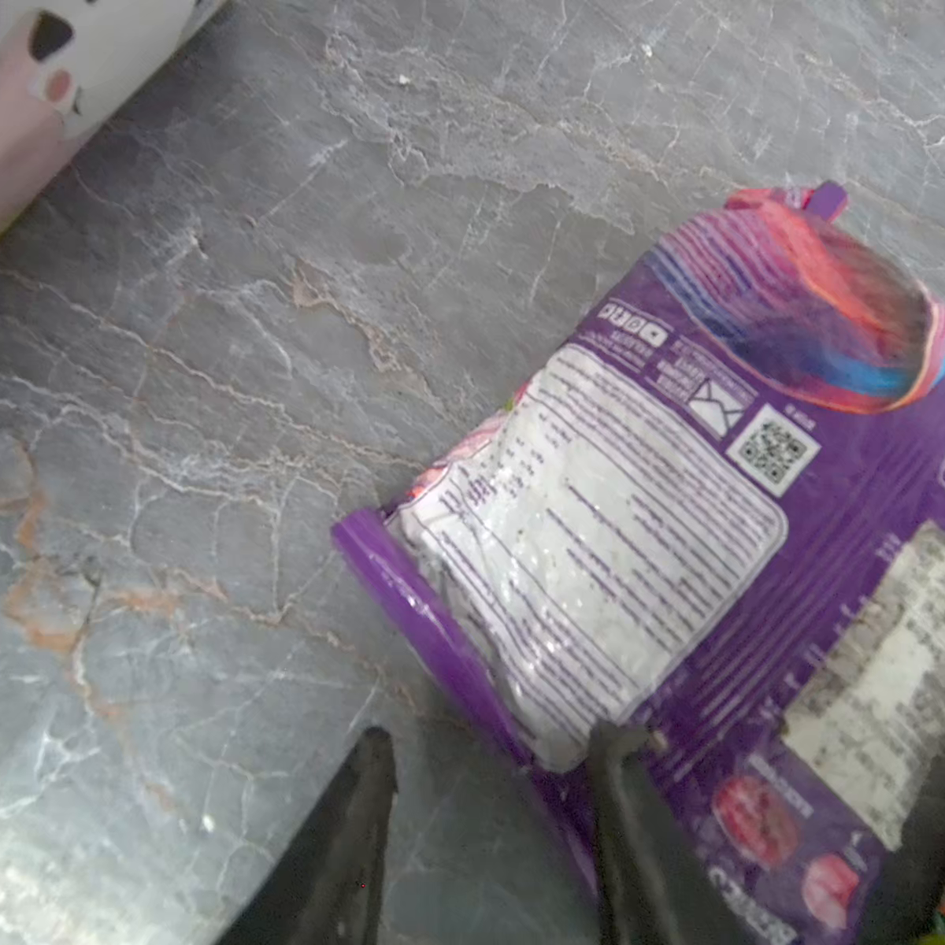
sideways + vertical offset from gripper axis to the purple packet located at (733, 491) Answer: 0.046 m to the right and 0.038 m up
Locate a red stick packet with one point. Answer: Not in this picture
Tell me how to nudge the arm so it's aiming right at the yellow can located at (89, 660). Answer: Not in frame
